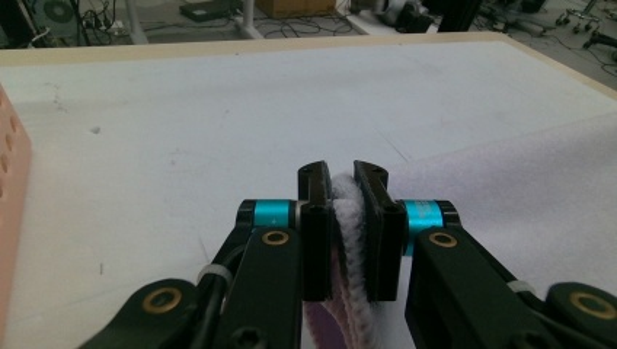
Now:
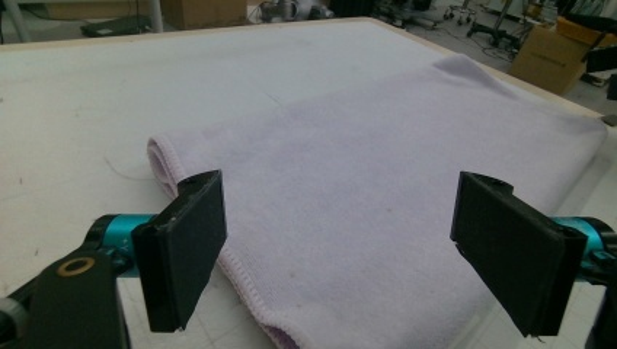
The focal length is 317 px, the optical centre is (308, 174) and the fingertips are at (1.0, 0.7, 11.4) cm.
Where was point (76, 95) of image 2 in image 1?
[174, 127]
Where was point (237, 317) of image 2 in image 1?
out of view
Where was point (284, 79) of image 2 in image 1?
[412, 124]
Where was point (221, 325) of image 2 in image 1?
out of view
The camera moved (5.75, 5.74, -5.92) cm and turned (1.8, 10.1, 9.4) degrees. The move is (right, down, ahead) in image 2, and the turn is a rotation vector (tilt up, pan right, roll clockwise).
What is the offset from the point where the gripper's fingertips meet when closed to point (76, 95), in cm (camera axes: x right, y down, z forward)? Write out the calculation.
Same point in image 1: (174, 127)
Lens distortion: small
With the camera's turn undone = (174, 127) rotated by (-1.8, -10.1, -9.4) degrees = (97, 162)
Parallax in y = 162 - 95 = 67 px
Pixels from centre = 162 - 174 = -12 px
Depth = (focal length · move down - pixels from centre · move ahead) / parallax = (317 · 5.74 - (-12) · (-5.92)) / 67 = (1819.58 - 71.04) / 67 = 1748.54 / 67 = 26.1 cm
Right of the camera ≈ -19.4 cm
Down from the camera ≈ -6.6 cm
Offset = (right, down, depth) - fingertips = (-19.4, -6.6, 26.1) - (1.0, 0.7, 11.4) = (-20.4, -7.3, 14.7) cm
Between the fingers? no
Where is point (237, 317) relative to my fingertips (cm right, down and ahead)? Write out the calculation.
Same point in image 1: out of view, so can't triangulate
Estimated depth ≈ 13.9 cm
Right of the camera = (x - centre x) · depth / focal length = (237 - 308) · 13.9 / 317 = -3.1 cm
Down from the camera = (y - centre y) · depth / focal length = (317 - 174) · 13.9 / 317 = 6.3 cm
Offset = (right, down, depth) - fingertips = (-3.1, 6.3, 13.9) - (1.0, 0.7, 11.4) = (-4.1, 5.6, 2.5) cm
Between the fingers? no
